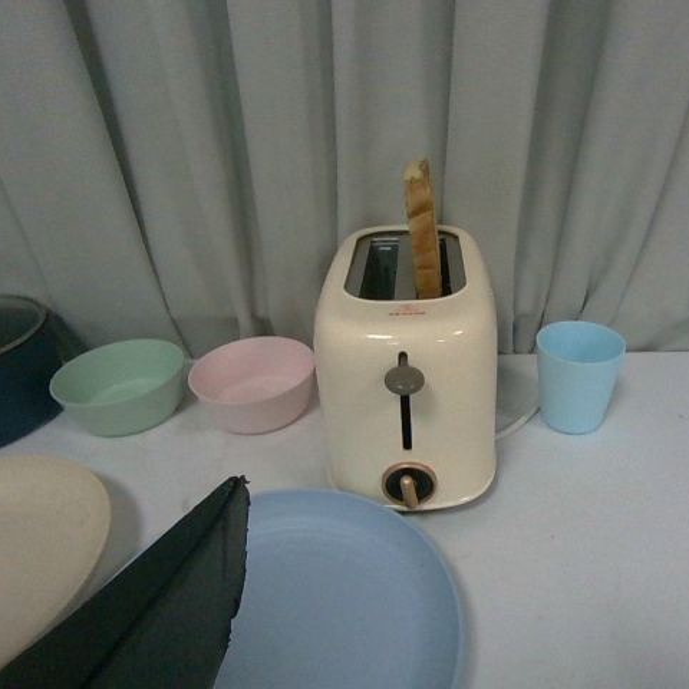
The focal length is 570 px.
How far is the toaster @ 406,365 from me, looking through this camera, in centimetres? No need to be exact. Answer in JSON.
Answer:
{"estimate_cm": 36}
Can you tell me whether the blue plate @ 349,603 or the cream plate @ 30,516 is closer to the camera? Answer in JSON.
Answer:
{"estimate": "blue plate"}
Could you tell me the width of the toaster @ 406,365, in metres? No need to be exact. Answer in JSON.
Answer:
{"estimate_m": 0.12}
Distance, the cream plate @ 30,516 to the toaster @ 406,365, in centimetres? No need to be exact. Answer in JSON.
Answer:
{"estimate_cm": 32}
